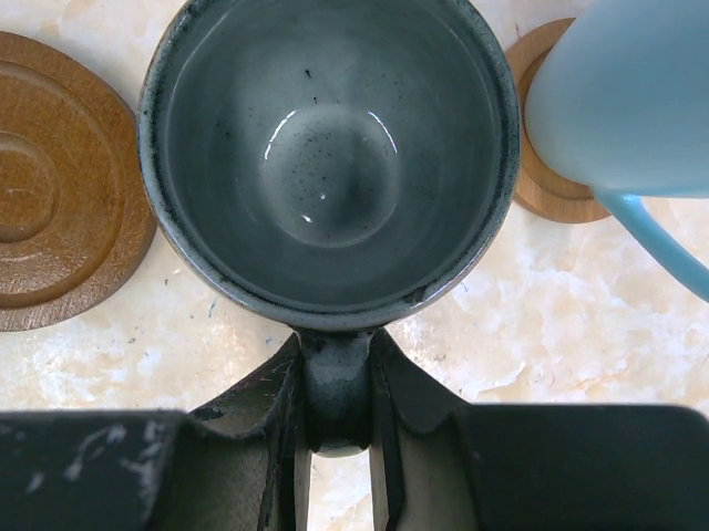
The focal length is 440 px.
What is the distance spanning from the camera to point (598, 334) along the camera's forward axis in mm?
210

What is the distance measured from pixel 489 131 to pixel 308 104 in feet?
0.176

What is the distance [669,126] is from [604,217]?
3.58 inches

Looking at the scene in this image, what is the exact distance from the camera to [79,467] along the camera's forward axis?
3.1cm

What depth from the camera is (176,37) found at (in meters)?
0.093

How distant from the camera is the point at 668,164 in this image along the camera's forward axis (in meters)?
0.126

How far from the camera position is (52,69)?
156 millimetres

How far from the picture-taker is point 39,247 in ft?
0.536

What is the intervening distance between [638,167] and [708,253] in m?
0.117

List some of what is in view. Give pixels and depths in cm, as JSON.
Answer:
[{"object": "blue cup", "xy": [632, 100], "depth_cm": 12.1}, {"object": "dark coaster", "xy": [55, 199], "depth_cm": 16.4}, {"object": "lighter coaster", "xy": [543, 188], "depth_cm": 19.3}]

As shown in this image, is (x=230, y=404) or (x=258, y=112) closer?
(x=230, y=404)

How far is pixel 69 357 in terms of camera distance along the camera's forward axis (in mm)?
177

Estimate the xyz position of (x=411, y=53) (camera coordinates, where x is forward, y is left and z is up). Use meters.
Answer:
(0.114, -0.015, 0.057)

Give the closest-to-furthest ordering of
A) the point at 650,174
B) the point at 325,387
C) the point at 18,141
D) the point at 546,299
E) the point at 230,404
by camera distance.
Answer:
the point at 230,404, the point at 325,387, the point at 650,174, the point at 18,141, the point at 546,299

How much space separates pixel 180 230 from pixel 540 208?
0.519 ft

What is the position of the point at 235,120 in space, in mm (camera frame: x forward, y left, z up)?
(117, 32, 41)

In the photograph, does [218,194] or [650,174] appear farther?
[650,174]

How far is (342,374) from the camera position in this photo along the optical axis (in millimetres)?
107
